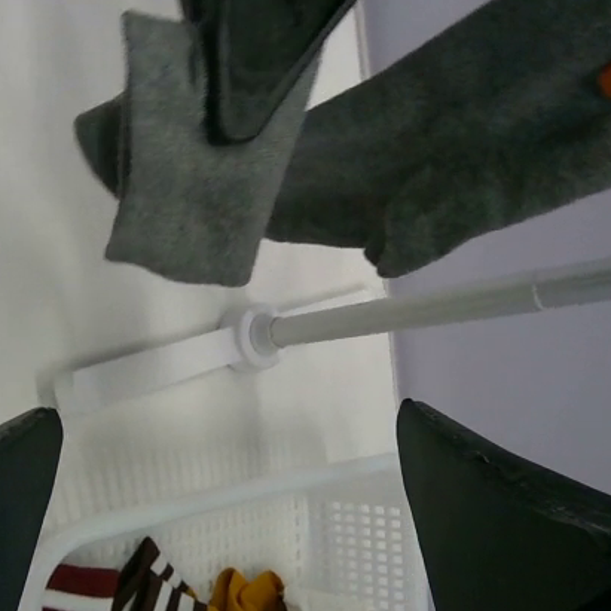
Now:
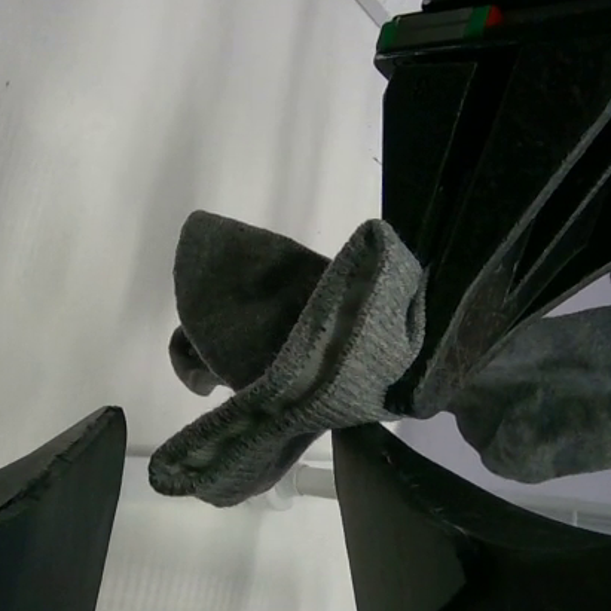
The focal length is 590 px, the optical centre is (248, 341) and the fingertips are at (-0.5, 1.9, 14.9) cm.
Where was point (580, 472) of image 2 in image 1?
[463, 241]
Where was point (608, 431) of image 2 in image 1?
[493, 189]
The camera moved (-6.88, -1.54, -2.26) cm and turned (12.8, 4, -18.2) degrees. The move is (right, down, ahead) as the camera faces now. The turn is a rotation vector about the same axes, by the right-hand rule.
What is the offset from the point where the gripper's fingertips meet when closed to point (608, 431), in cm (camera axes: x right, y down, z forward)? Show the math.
In image 1: (493, 189)
Lens distortion: small
Corrected for the turn = (493, 189) rotated by (-12.8, -4, 18.2) degrees = (456, 397)
Disparity in x = 456 - 608 = -152 px
Pixels from centre = 456 - 248 = 208 px
Depth = (focal length * move right - pixels from centre * move ahead) / disparity = (590 * (-6.88) - 208 * (-2.26)) / (-152) = (-4059.2 - (-470.08)) / (-152) = -3589.12 / (-152) = 23.6 cm
Right of the camera ~ 14.6 cm
Down from the camera ~ 3.6 cm
From the fingertips = (right, down, depth) - fingertips = (14.6, 3.6, 23.6) - (-0.5, 1.9, 14.9) = (15.1, 1.7, 8.7) cm
Between the fingers? no
